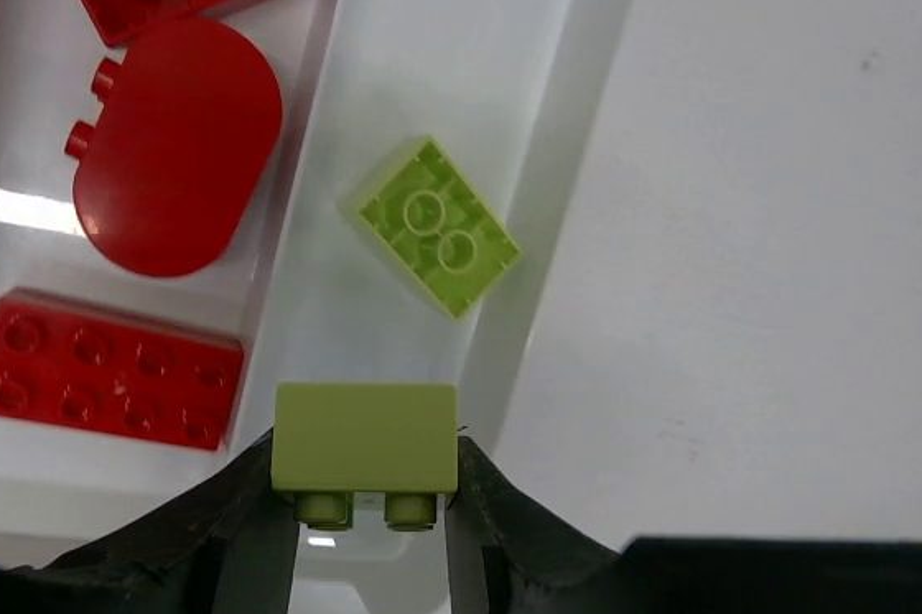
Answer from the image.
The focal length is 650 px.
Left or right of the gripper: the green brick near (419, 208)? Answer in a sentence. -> With respect to the fingers, the green brick near (419, 208) is located on the right.
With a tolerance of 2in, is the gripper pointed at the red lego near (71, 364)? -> nope
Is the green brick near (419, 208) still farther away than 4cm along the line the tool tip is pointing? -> yep
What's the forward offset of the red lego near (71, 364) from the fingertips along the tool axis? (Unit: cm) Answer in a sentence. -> Depth-wise, along the approach, the red lego near (71, 364) lies in front of the fingers by 2.6cm.
